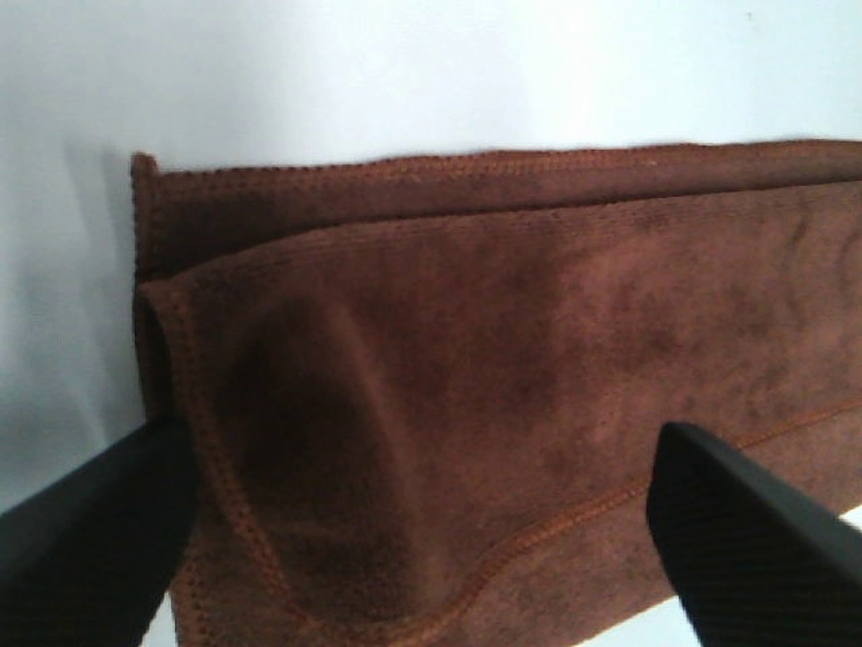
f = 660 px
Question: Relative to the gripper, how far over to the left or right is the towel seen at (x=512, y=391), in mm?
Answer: 22 mm to the right

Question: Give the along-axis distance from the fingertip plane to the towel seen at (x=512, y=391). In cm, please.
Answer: 5 cm

